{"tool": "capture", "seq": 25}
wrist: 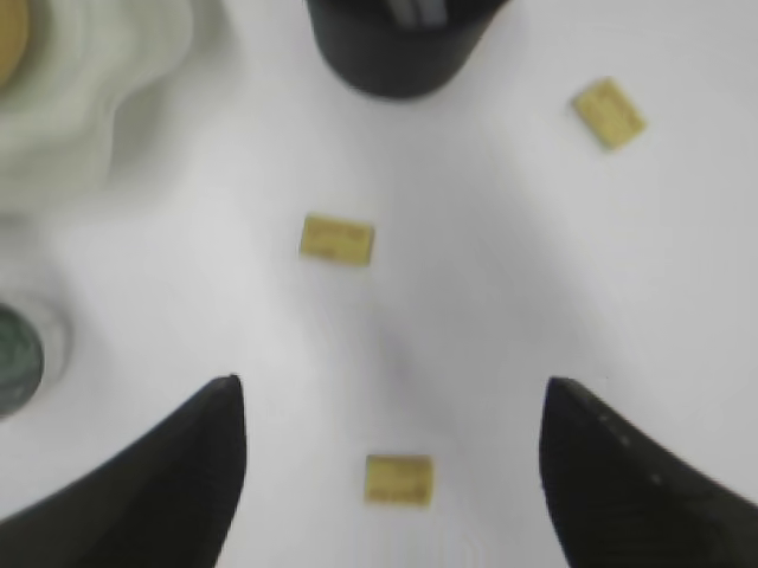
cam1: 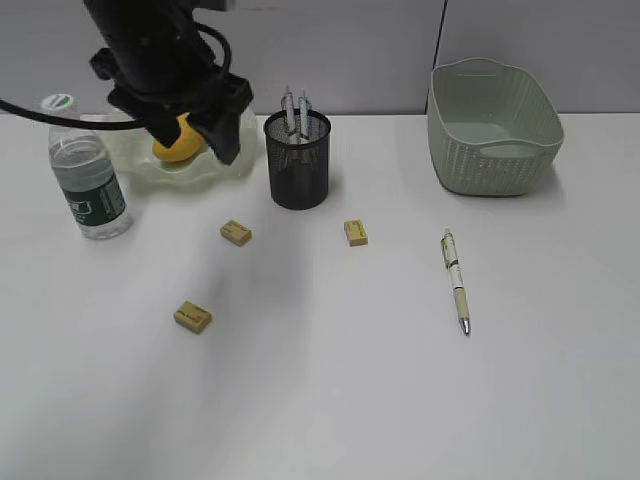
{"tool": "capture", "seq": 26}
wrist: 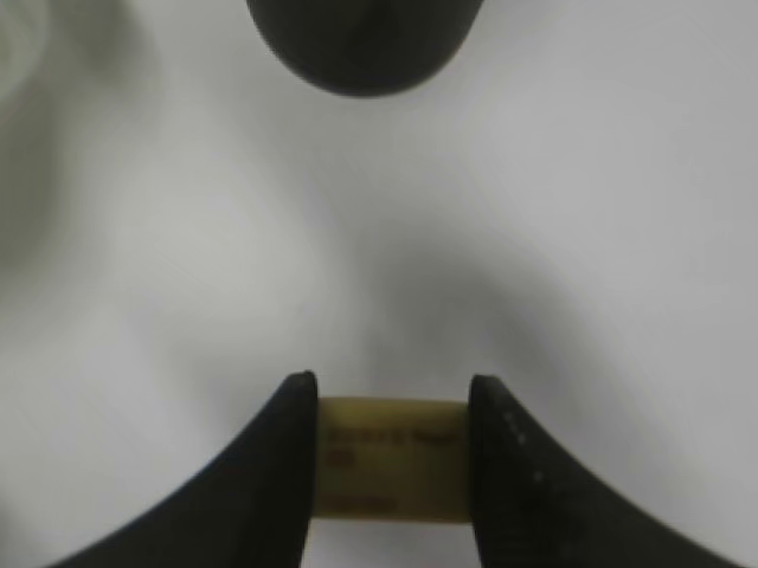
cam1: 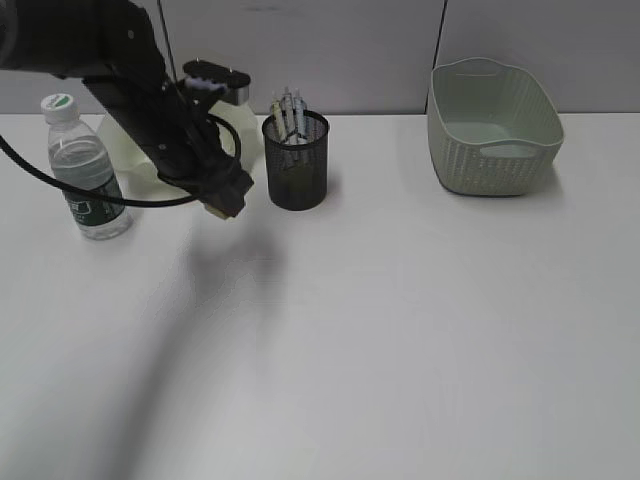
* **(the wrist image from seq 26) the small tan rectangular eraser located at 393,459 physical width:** 2.8 centimetres.
